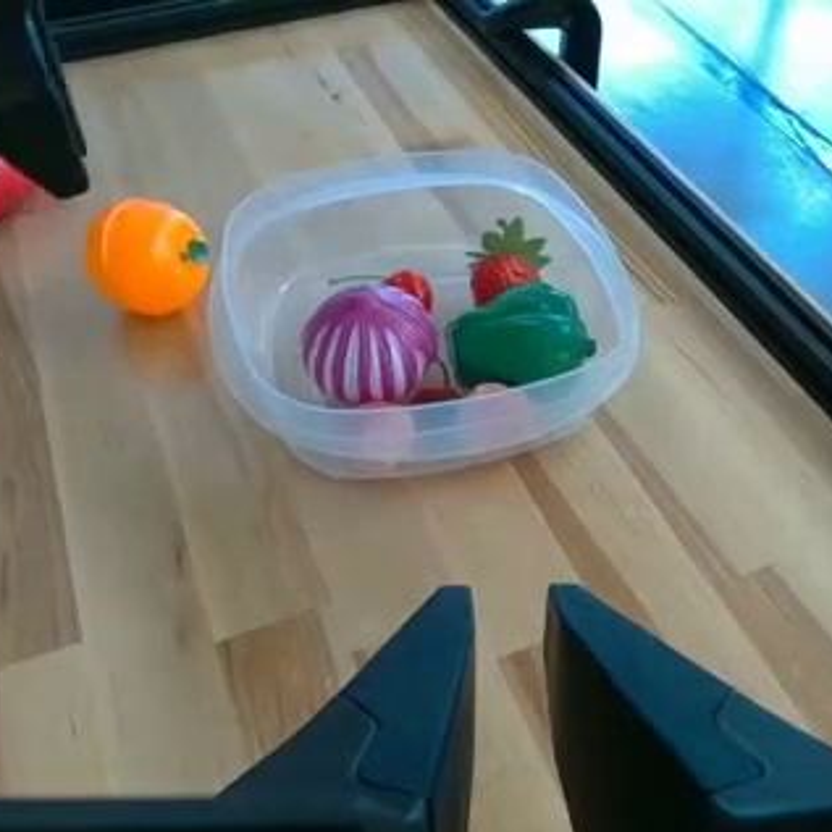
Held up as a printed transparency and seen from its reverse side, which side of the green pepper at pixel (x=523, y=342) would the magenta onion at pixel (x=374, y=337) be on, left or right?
Right.
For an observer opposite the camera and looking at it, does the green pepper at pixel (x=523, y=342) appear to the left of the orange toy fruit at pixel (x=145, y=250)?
Yes.
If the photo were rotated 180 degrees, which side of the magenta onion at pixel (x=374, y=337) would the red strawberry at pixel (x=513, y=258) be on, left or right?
Left.
